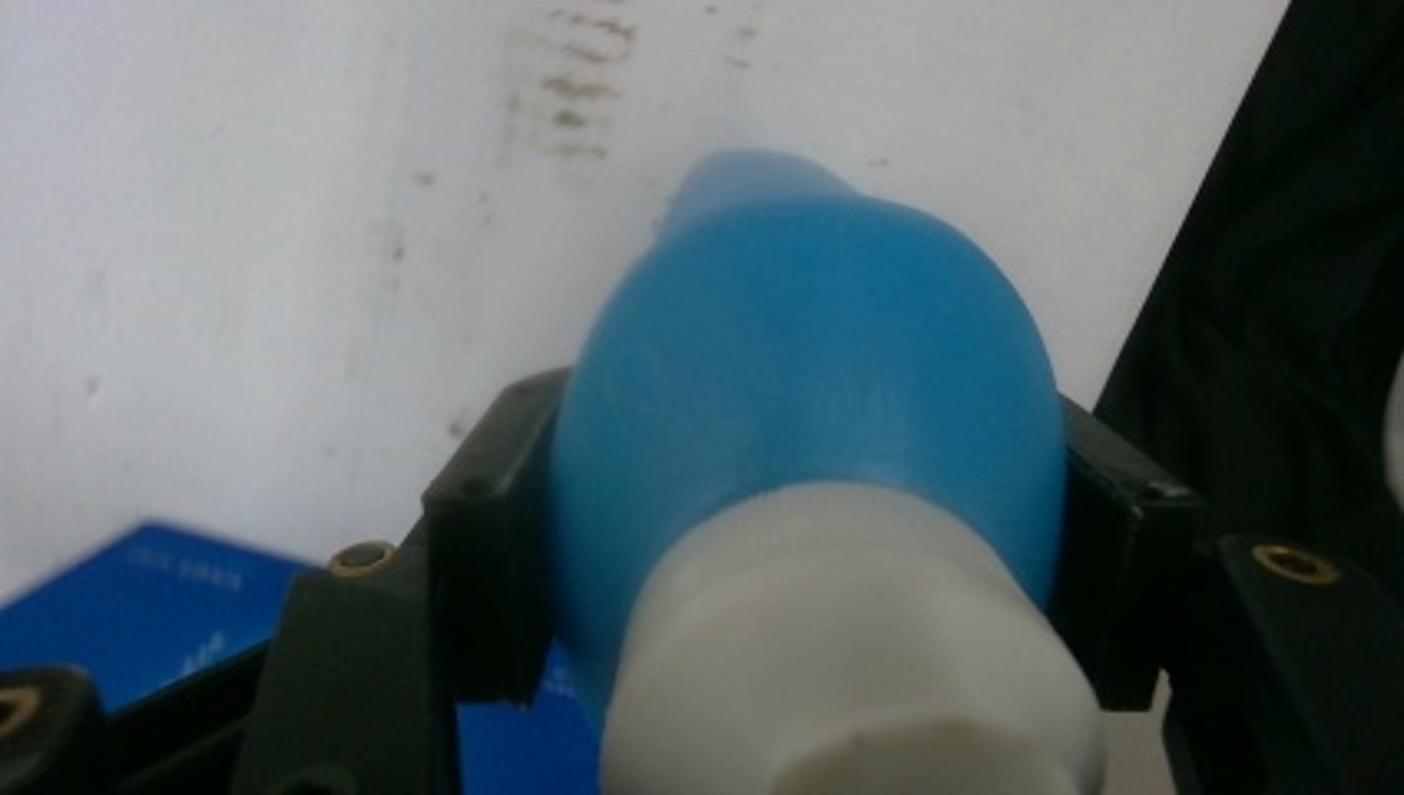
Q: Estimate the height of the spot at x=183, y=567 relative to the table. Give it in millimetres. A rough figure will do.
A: Its height is 26 mm.
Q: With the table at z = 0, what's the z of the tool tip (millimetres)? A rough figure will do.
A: I'd estimate 182 mm.
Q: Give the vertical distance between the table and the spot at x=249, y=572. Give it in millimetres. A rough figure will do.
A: It's 18 mm up.
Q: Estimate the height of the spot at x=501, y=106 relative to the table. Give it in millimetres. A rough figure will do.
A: It's 0 mm up.
